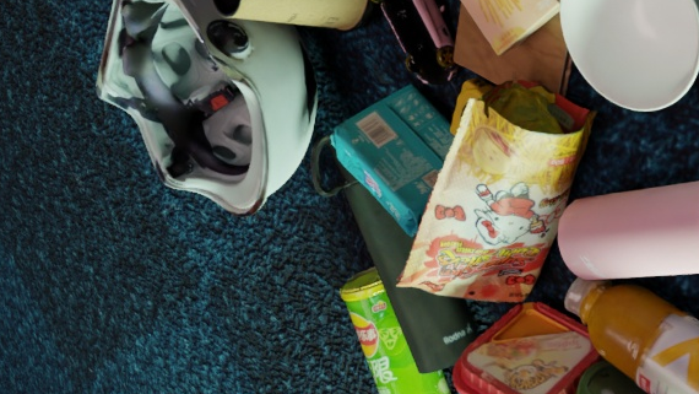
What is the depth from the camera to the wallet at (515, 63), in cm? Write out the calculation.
Edges: (454, 41), (570, 60)
True size across the line of sight ≈ 9.5 cm
Size in pixels = √((570 − 454)² + (60 − 41)²) = 118 px
Focal length ≈ 1130 px
Depth = focal length × true size / size in pixels = 1130 × 9.5 / 118 = 91.0 cm
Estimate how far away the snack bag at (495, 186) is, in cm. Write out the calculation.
Edges: (557, 95), (482, 301)
True size across the line of sight ≈ 17.9 cm
Size in pixels = √((557 − 482)² + (301 − 95)²) = 219 px
Depth = focal length × true size / size in pixels = 1130 × 17.9 / 219 = 92.4 cm
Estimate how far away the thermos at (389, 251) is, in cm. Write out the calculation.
Edges: (320, 138), (453, 366)
True size across the line of sight ≈ 24.9 cm
Size in pixels = √((453 − 320)² + (366 − 138)²) = 264 px
Depth = focal length × true size / size in pixels = 1130 × 24.9 / 264 = 106.6 cm
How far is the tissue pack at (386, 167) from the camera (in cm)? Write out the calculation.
Edges: (333, 129), (420, 220)
True size across the line of sight ≈ 11.0 cm
Size in pixels = √((420 − 333)² + (220 − 129)²) = 126 px
Depth = focal length × true size / size in pixels = 1130 × 11.0 / 126 = 98.7 cm
